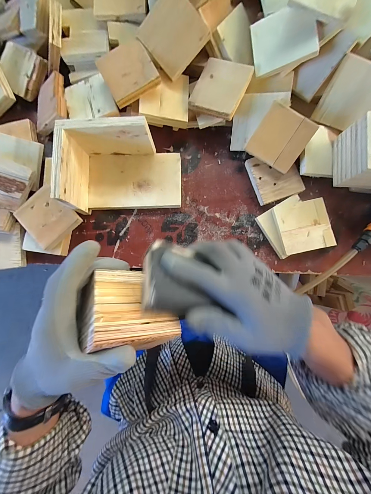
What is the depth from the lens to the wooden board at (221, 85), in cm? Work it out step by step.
Opposite edges: (232, 61), (207, 114)
True size parallel to the image plane: about 10.2 cm
Apparent size = sqrt((232 - 207)^2 + (114 - 61)^2) = 59 px
Focal length: about 200 px
Distance = focal length * true size / apparent size = 200 * 10.2 / 59 = 34.6 cm
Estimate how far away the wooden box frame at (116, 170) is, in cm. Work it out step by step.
Opposite edges: (51, 164), (180, 164)
True size parallel to the image plane: about 22.4 cm
Apparent size = 180 - 51 = 129 px
Distance = focal length * true size / apparent size = 200 * 22.4 / 129 = 34.7 cm
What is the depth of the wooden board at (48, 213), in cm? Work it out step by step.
Opposite edges: (28, 199), (65, 238)
True size parallel to the image plane: about 9.5 cm
Apparent size = sqrt((65 - 28)^2 + (238 - 199)^2) = 54 px
Distance = focal length * true size / apparent size = 200 * 9.5 / 54 = 35.2 cm
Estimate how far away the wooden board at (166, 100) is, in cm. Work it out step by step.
Opposite edges: (161, 72), (161, 126)
True size parallel to the image plane: about 9.9 cm
Apparent size = 126 - 72 = 54 px
Distance = focal length * true size / apparent size = 200 * 9.9 / 54 = 36.7 cm
